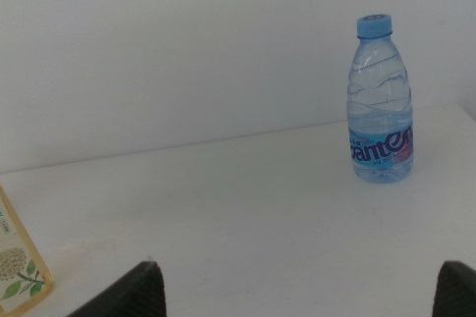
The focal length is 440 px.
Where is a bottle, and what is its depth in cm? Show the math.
Position in the image: (379, 89)
Endpoints: (348, 99), (410, 97)
Size in pixels = sqrt((410 - 348)**2 + (99 - 97)**2) = 62 px
Physical size ~ 6.0 cm
Distance from the camera = focal length * physical size / size in pixels = 440 * 6.0 / 62 = 42.6 cm
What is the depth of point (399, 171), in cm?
46.2
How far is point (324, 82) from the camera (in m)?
0.60
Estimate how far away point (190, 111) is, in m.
0.62
